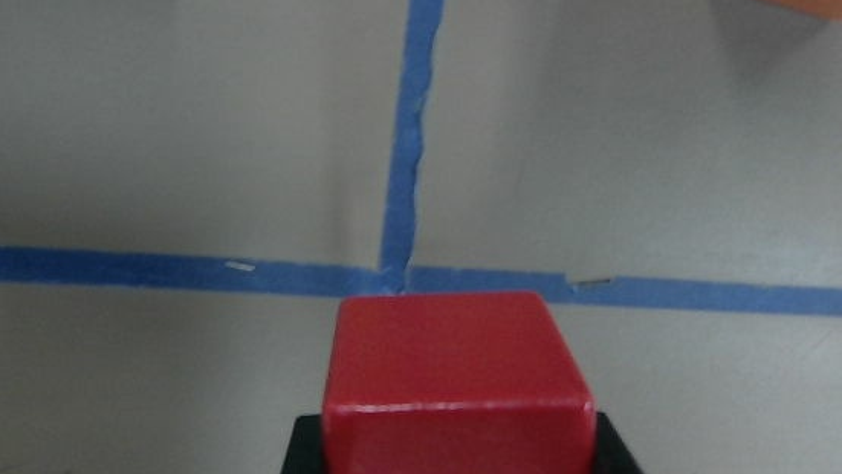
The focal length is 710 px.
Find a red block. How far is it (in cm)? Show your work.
Position in the image: (459, 418)
Edge pixels: (323, 427), (593, 427)
Span in pixels = 593 - 323 = 270 px
Actual span ≈ 4.8 cm
Distance = focal length × actual span / span in pixels = 710 × 4.8 / 270 = 12.6 cm
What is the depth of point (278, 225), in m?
0.199
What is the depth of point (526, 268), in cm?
21.3
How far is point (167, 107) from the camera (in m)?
0.188
